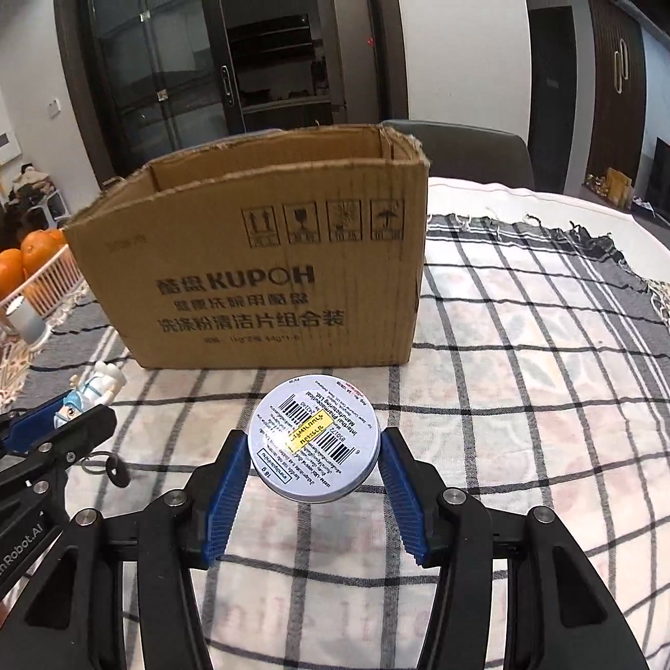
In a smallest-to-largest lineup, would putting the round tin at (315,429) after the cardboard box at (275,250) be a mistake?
yes

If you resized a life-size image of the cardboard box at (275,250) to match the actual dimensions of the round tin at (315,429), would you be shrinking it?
yes

